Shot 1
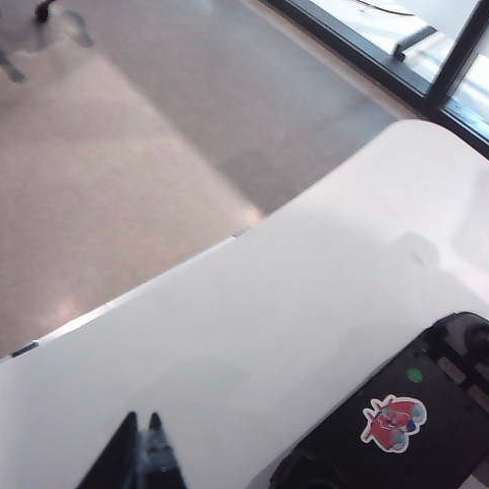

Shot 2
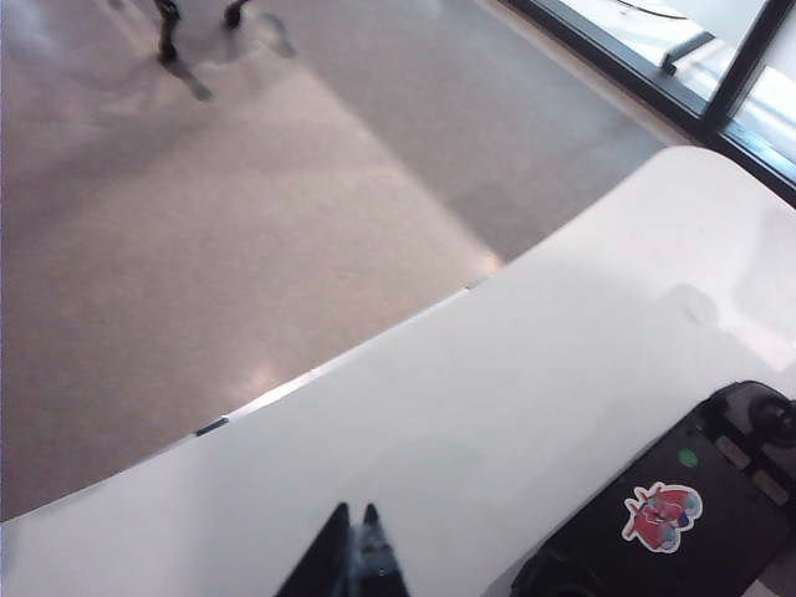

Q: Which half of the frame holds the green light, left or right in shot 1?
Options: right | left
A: right
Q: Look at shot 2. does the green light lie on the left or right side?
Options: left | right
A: right
